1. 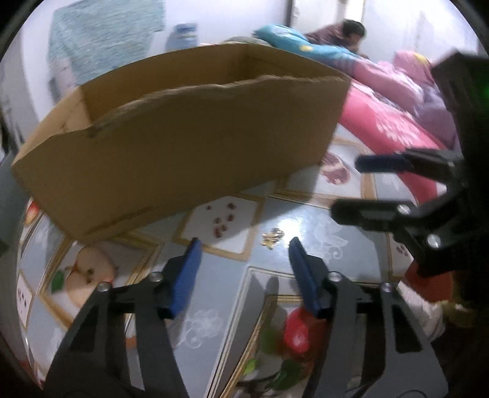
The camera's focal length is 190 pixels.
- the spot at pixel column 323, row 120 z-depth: 16 centimeters.
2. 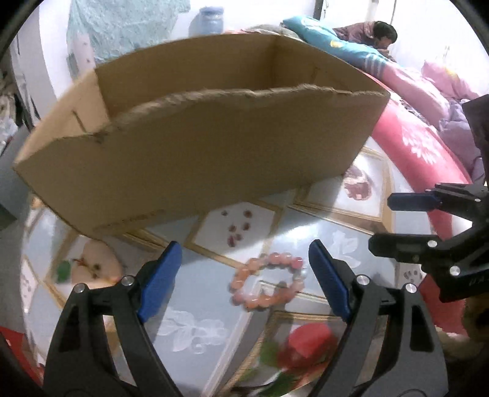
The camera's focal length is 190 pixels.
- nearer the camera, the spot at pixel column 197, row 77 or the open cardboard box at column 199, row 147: The open cardboard box at column 199, row 147.
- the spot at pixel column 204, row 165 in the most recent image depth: 12 centimeters.
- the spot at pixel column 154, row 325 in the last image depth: 11 centimeters.
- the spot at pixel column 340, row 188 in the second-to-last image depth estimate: 20 centimeters.
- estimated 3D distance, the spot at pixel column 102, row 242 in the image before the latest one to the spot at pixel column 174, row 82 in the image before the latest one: 25 centimeters.
